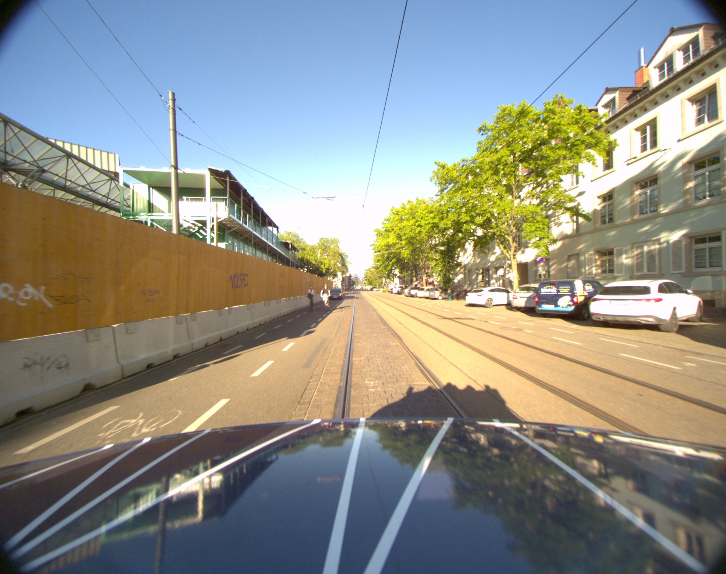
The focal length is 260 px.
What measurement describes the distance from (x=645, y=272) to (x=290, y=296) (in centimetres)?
1969

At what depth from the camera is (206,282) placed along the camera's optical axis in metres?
7.65

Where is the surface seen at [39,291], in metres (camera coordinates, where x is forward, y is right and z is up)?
(3.68, -4.58, -0.06)

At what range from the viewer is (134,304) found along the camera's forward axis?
5235mm

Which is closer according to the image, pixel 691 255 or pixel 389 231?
pixel 691 255

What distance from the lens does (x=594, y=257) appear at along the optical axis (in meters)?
15.9

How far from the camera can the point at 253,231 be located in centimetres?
2460

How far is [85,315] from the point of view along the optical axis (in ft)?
14.1

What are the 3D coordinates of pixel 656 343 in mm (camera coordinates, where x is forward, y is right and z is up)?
(7766, 8893, -1718)

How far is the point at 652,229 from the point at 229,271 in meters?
19.5

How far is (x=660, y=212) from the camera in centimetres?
1241

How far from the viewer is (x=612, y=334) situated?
9.26 m

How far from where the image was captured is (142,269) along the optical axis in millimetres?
5419

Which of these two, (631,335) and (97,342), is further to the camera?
(631,335)

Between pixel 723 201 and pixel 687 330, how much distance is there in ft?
19.3

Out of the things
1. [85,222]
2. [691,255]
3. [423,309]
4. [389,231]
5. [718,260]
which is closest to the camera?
[85,222]

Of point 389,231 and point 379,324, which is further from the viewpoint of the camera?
point 389,231

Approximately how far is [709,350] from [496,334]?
503 centimetres

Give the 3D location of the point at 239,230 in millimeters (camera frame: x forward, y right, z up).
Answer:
(19702, -9350, 4250)

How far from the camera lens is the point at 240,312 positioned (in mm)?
9877

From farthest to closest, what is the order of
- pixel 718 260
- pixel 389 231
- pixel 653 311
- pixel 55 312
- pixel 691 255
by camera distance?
pixel 389 231 → pixel 691 255 → pixel 718 260 → pixel 653 311 → pixel 55 312

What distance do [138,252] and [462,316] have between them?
594 inches

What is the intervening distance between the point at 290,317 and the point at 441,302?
59.5 feet
